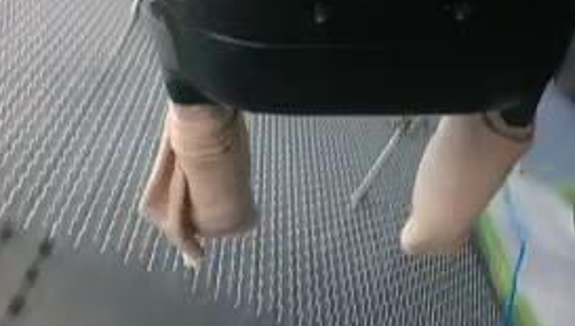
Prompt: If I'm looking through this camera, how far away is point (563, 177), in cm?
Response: 130.5 cm

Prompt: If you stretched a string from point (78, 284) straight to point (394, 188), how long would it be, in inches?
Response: 20.1 in

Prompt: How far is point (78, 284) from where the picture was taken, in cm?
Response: 48.0 cm

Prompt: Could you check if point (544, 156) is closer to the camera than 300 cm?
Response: Yes

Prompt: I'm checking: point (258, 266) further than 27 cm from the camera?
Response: Yes

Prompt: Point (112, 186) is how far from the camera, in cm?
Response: 59.5 cm

